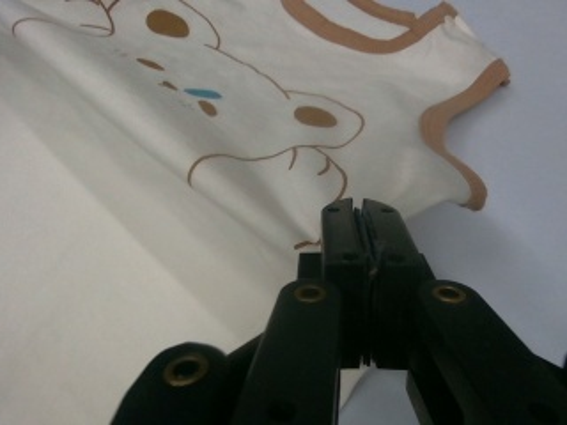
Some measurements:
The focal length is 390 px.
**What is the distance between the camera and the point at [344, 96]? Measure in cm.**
21.2 cm, roughly.

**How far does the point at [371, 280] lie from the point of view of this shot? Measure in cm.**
About 7.9 cm from the camera.

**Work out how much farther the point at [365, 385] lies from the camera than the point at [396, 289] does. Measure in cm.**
Close to 7.5 cm.

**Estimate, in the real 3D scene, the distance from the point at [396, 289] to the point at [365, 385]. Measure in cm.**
Close to 9.2 cm.

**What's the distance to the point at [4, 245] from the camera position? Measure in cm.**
19.1 cm, roughly.

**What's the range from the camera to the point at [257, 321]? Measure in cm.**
16.4 cm, roughly.

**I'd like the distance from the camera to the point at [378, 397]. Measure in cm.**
That's 14.8 cm.

